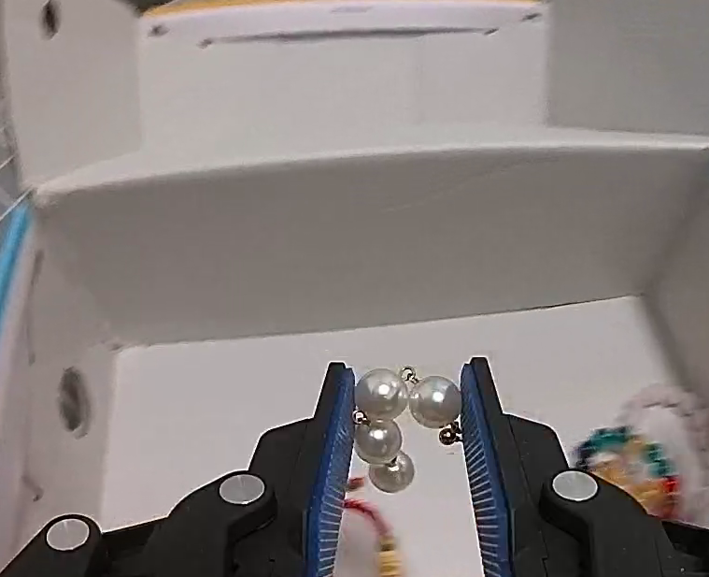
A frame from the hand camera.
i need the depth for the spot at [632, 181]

Somewhere near 0.253 m.

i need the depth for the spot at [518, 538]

Somewhere near 0.069 m.

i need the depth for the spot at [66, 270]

Somewhere near 0.253 m.

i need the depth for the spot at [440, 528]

Somewhere near 0.251 m.

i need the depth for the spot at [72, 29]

Somewhere near 0.274 m.

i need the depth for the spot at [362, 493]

Somewhere near 0.264 m.

